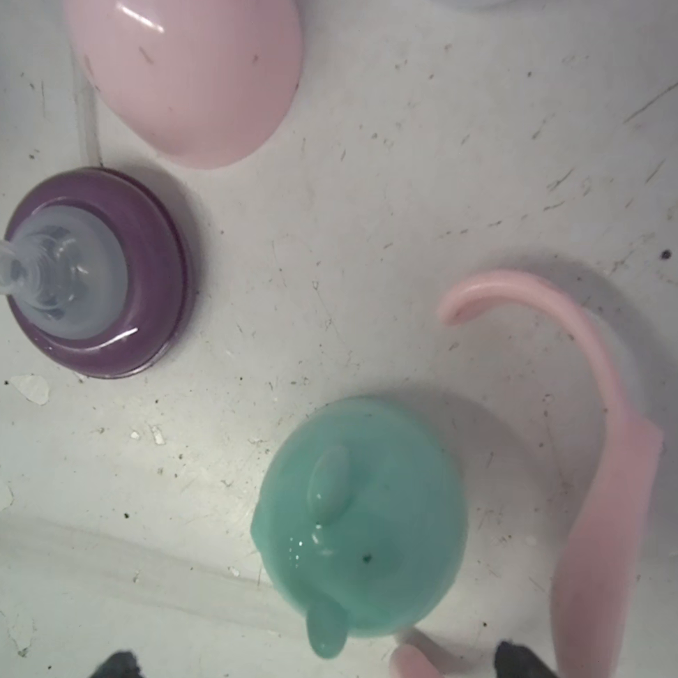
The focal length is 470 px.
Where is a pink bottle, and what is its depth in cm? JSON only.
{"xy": [190, 64], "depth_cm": 12.5}
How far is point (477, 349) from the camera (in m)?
0.157
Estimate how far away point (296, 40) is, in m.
0.145
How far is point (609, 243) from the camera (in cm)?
14.6
